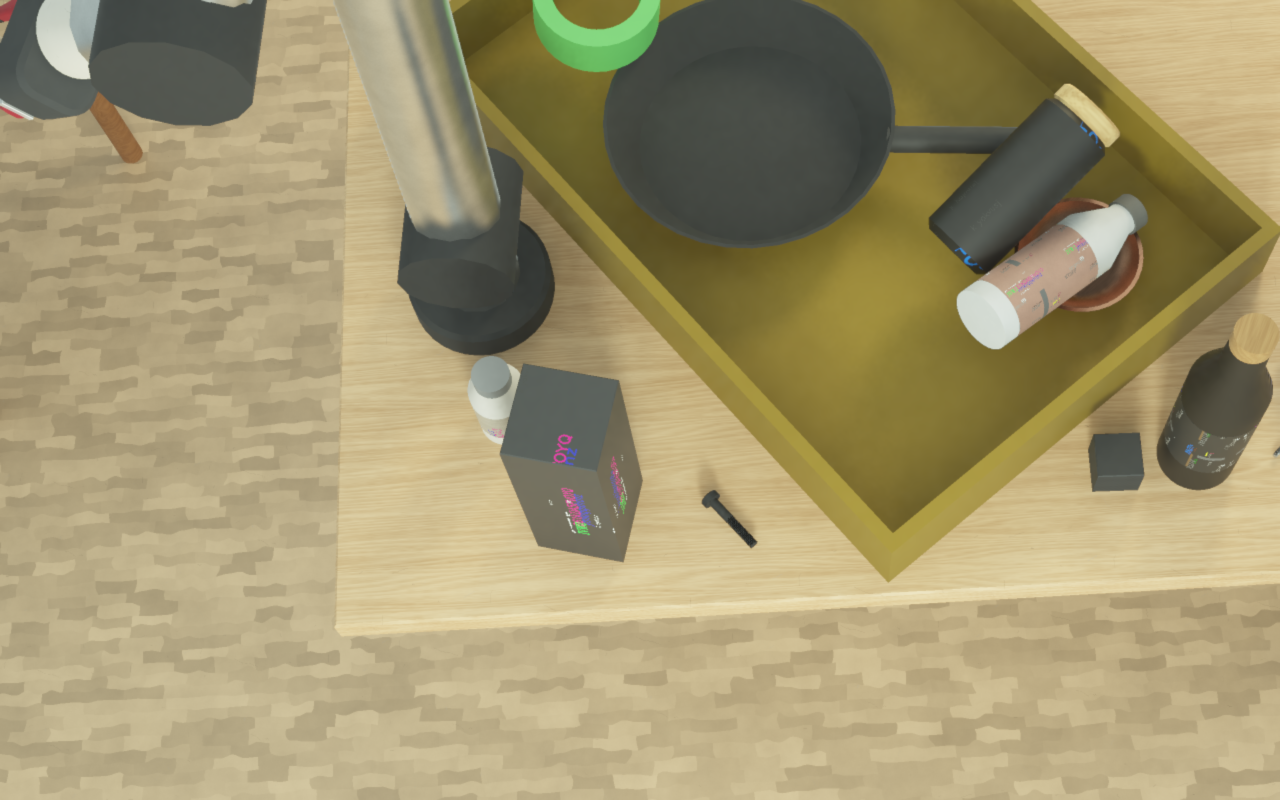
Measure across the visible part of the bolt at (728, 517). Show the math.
Physical size ≈ 5.5 cm
Edges: (706, 494), (755, 544)
Size in the image = sqrt((755 - 706)^2 + (544 - 494)^2) = 70 px
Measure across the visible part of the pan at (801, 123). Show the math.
Physical size ≈ 21.2 cm
Edges: (725, 246), (857, 33)
Size in the image = sqrt((857 - 725)^2 + (246 - 33)^2) = 251 px
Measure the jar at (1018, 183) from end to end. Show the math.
Physical size ≈ 15.3 cm
Edges: (952, 251), (1095, 106)
Size in the image = sqrt((1095 - 952)^2 + (251 - 106)^2) = 204 px
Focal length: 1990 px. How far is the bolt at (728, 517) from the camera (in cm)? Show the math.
Distance from the camera = focal length * physical size / size in the image = 1990 * 5.5 / 70 = 156.4 cm
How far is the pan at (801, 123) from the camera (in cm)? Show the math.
Distance from the camera = focal length * physical size / size in the image = 1990 * 21.2 / 251 = 168.1 cm
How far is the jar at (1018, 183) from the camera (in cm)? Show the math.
Distance from the camera = focal length * physical size / size in the image = 1990 * 15.3 / 204 = 149.2 cm
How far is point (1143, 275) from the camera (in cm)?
160.0
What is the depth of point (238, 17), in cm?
108.9
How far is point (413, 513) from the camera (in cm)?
157.8
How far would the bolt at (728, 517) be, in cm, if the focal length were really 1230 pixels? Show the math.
Distance from the camera = focal length * physical size / size in the image = 1230 * 5.5 / 70 = 96.6 cm
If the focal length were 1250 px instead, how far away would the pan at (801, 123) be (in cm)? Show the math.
Distance from the camera = focal length * physical size / size in the image = 1250 * 21.2 / 251 = 105.6 cm
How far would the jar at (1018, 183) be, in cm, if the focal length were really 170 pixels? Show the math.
Distance from the camera = focal length * physical size / size in the image = 170 * 15.3 / 204 = 12.8 cm
